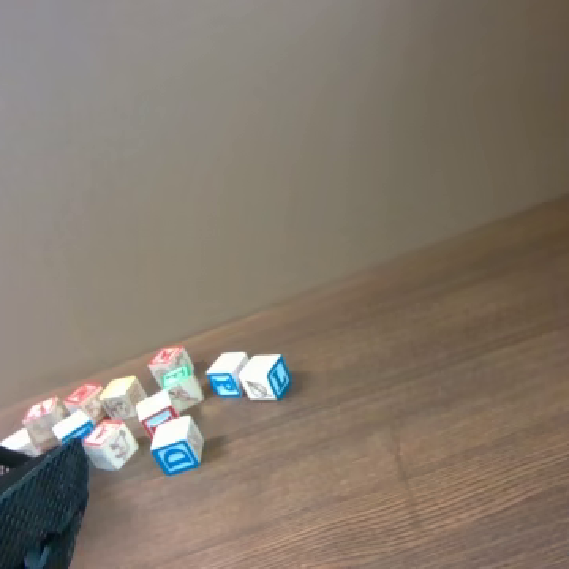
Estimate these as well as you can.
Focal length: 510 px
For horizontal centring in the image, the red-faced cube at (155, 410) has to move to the right.
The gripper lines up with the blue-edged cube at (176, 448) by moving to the left.
